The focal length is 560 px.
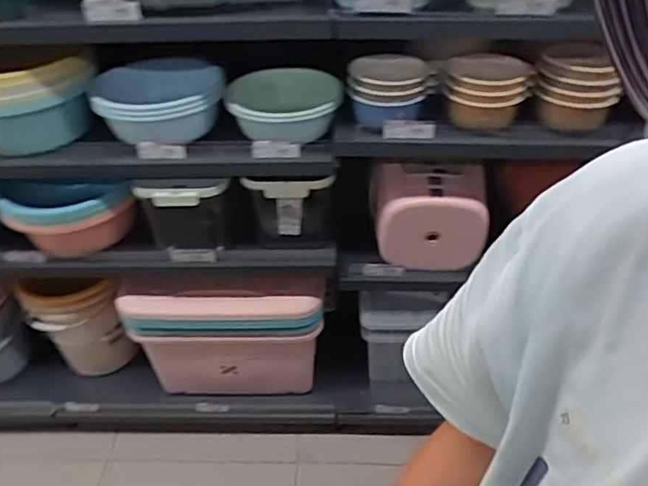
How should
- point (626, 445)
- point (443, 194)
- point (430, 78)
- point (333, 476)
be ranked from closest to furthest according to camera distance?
point (626, 445) < point (430, 78) < point (443, 194) < point (333, 476)

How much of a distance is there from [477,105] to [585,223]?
0.937 m

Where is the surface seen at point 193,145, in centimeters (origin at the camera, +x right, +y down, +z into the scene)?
(-28.7, -21.5, 123.2)

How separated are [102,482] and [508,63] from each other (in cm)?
169.7

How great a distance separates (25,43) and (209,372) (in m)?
1.043

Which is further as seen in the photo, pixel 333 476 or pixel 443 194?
pixel 333 476

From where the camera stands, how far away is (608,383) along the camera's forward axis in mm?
282

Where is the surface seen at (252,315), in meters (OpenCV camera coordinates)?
(-0.193, 0.198, 1.517)

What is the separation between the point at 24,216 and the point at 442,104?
1010 mm

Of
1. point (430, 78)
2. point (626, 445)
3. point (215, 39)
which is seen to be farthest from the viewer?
point (430, 78)

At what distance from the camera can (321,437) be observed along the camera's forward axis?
1.829 m

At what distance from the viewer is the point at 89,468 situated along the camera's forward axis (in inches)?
71.83

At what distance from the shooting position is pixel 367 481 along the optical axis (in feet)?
5.773

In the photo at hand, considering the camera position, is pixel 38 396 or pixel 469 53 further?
pixel 38 396

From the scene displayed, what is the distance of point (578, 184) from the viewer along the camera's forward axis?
0.310 metres

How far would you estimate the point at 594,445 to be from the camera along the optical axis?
0.949 ft

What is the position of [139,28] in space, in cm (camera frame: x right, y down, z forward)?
(-35.1, -40.9, 106.4)

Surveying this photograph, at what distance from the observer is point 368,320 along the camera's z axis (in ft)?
5.155

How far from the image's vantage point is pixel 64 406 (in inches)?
71.74

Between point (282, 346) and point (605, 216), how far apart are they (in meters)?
1.454

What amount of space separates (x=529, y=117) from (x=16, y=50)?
104.9cm

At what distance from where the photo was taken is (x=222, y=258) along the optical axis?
4.705 feet

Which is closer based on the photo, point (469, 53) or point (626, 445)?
point (626, 445)
